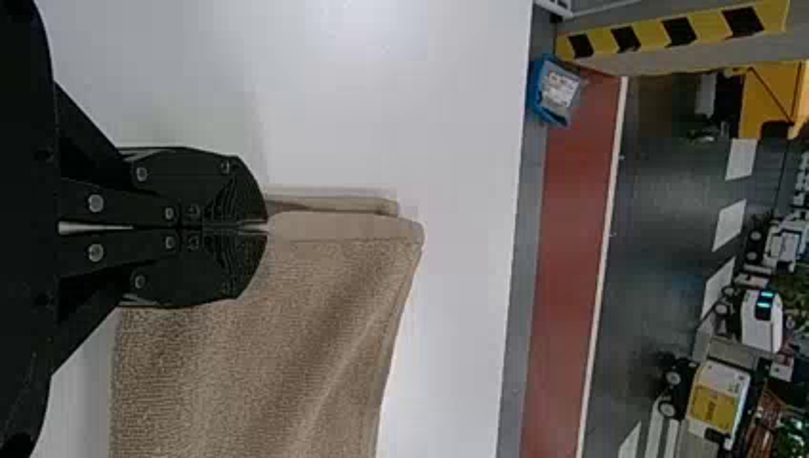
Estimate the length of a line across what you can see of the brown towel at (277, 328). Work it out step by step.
Physical size ≈ 16.6 cm
Edges: (119, 328), (395, 328)
Size in the image = 395 - 119 = 276 px
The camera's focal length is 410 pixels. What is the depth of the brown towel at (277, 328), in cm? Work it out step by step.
Distance from the camera = focal length * physical size / size in the image = 410 * 16.6 / 276 = 24.7 cm
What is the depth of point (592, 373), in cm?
304.0
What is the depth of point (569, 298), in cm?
252.3
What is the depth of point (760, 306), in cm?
570.4
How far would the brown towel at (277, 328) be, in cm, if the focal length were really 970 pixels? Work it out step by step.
Distance from the camera = focal length * physical size / size in the image = 970 * 16.6 / 276 = 58.3 cm
